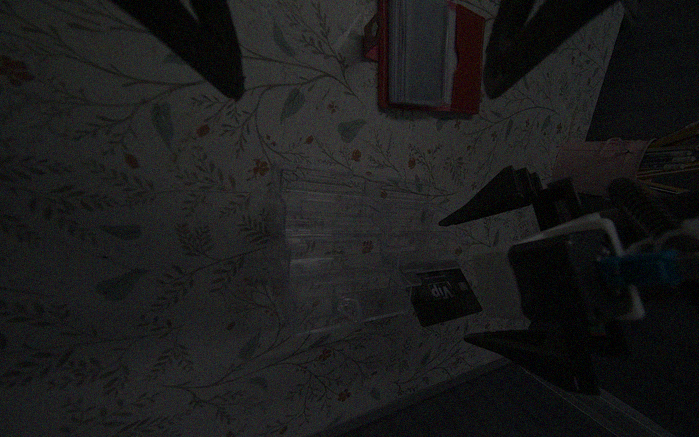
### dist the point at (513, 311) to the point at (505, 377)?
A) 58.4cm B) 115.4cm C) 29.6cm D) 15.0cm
A

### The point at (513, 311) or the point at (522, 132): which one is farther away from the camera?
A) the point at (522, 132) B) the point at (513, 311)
A

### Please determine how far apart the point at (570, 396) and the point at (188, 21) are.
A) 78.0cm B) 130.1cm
A

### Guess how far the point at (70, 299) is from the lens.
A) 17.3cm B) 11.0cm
A

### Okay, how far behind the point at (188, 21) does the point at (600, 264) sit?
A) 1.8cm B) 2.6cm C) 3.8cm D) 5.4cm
C

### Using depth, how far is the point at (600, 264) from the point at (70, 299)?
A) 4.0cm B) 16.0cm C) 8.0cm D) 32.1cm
D

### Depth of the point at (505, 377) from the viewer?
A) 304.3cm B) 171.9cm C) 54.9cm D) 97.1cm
C

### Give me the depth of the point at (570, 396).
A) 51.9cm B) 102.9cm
A

